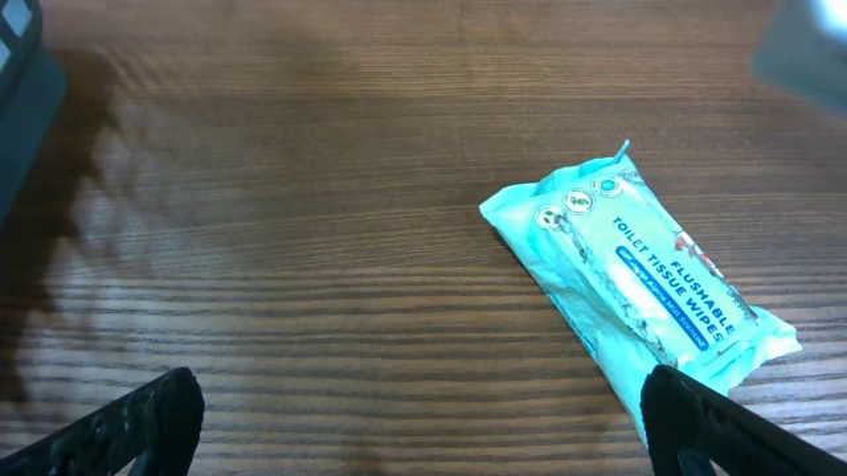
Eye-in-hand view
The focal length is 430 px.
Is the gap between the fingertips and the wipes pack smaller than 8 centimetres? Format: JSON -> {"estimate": false}
